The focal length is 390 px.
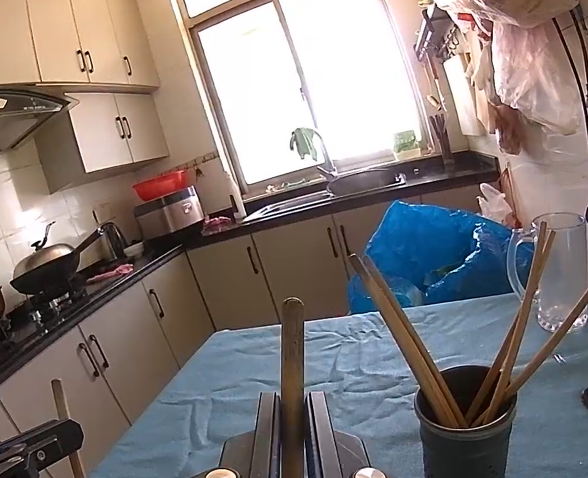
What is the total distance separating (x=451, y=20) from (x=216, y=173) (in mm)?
1531

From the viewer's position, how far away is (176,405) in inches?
20.47

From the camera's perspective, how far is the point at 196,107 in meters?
2.167

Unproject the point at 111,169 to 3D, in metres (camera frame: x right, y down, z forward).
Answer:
(-0.946, -0.395, 1.846)

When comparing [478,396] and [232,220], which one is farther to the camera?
[232,220]

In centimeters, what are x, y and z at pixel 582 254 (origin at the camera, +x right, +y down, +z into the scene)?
(37.8, 0.3, 40.3)

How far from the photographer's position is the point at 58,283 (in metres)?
1.274

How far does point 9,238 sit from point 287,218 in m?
1.276

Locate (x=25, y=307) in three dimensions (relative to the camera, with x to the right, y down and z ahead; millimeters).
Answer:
(-1150, 245, 1341)

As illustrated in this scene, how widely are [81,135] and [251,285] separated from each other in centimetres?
110.2

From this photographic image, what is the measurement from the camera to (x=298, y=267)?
1679 millimetres

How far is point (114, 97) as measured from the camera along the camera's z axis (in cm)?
185.6

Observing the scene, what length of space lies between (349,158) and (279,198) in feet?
1.488

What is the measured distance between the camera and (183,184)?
84.35 inches

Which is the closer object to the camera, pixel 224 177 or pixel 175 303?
pixel 175 303

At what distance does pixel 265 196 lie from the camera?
2176mm

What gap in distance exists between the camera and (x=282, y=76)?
2112mm

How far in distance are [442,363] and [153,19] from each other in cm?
250.9

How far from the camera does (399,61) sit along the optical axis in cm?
190.7

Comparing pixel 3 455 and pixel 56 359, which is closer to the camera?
pixel 3 455

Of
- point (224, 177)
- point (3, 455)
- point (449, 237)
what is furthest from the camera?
point (224, 177)

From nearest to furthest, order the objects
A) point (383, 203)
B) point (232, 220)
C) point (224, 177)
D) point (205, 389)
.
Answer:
point (205, 389) < point (383, 203) < point (232, 220) < point (224, 177)

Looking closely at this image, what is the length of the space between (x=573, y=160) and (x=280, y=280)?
4.278ft
